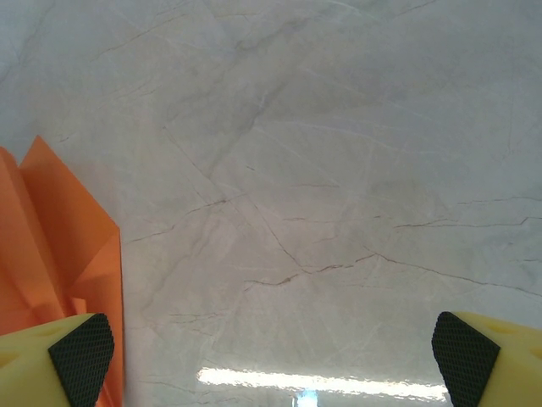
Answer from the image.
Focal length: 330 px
With respect to the gripper tips, the lateral displacement of the plane at (51, 254) is 148 millimetres to the left.
The image puts the plane at (51, 254) at a depth of 222 millimetres.
